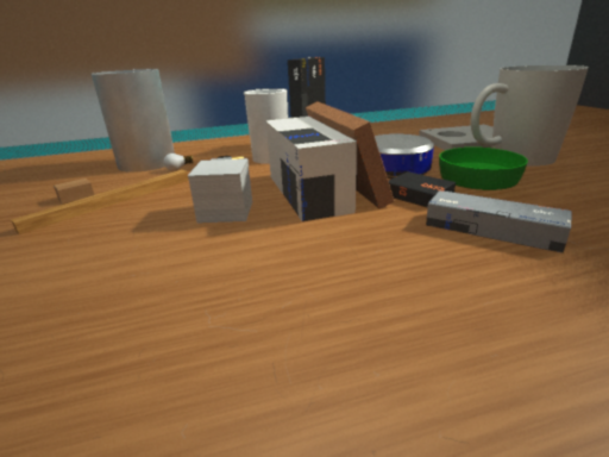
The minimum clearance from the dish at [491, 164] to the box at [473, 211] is 0.071 m.
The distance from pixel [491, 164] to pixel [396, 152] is 0.124 m.
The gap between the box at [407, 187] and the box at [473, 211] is 0.006 m.
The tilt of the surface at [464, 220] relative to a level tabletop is 90°.
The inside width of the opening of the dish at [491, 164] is 0.086 m.
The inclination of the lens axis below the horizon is 26°.
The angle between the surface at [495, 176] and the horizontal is 82°.
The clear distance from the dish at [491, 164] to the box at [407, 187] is 0.026 m.
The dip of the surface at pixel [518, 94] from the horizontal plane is 87°.
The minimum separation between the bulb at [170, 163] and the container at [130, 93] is 0.015 m.
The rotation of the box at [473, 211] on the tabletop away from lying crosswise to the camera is 33°.
